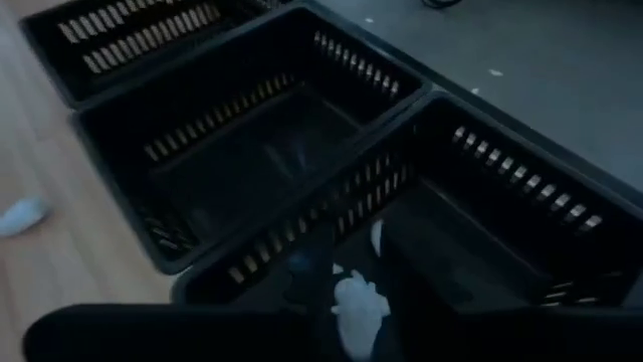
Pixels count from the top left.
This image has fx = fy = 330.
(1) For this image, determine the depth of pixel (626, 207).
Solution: 12.6 centimetres
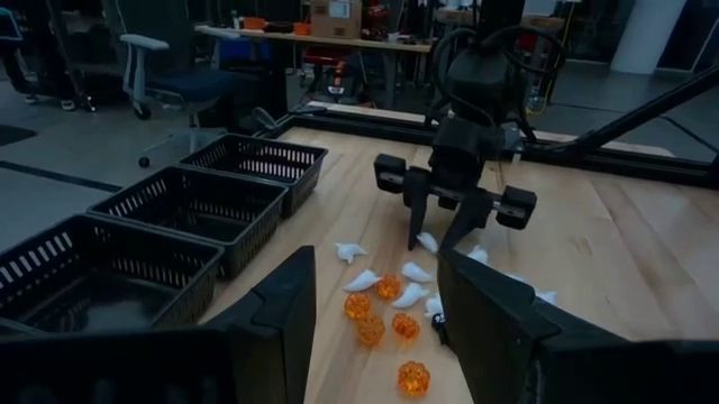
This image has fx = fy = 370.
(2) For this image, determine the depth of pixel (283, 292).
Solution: 7.4 centimetres
